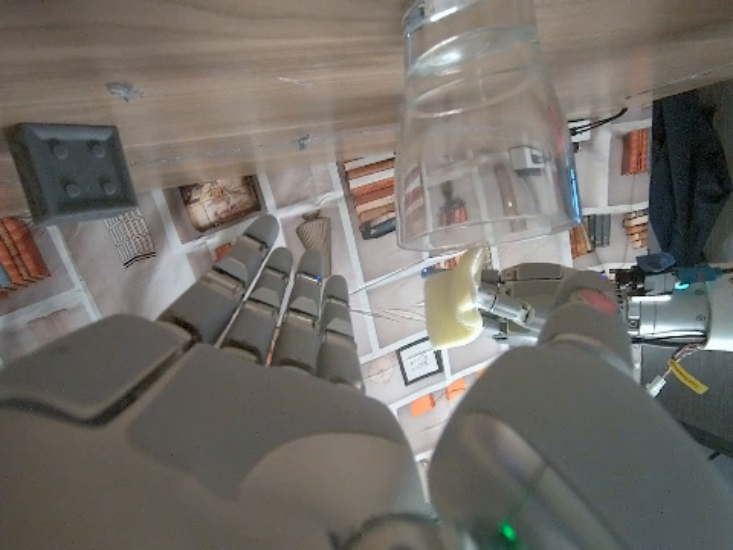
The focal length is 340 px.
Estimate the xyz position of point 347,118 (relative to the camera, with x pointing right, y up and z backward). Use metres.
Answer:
(-0.026, 0.178, -0.424)

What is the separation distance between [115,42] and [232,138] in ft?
0.736

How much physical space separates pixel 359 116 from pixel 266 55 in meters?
0.255

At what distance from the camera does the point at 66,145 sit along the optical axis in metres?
0.211

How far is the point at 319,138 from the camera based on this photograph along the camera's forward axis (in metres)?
0.503

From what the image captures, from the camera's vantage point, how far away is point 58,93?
0.554ft

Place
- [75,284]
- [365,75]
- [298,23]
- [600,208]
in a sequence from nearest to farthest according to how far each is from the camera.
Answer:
[298,23]
[365,75]
[75,284]
[600,208]

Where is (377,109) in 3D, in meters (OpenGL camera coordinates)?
(0.011, 0.185, -0.420)

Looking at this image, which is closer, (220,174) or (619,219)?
(220,174)

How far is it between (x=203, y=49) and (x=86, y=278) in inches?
23.44

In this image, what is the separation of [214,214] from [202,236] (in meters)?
0.045

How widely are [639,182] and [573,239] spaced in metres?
0.233

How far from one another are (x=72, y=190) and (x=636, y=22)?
50.1cm

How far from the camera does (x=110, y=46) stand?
0.144m

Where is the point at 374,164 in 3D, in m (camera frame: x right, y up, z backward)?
(0.014, 0.222, -0.751)

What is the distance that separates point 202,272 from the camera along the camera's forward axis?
64.1 centimetres

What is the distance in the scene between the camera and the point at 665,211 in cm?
104.7

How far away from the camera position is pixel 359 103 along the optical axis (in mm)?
365

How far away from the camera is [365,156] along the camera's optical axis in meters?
0.741

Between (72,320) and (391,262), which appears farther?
(391,262)

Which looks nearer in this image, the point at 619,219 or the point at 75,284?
the point at 75,284

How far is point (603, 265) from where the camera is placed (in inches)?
42.45

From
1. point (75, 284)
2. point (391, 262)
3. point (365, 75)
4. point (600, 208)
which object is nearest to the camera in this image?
point (365, 75)
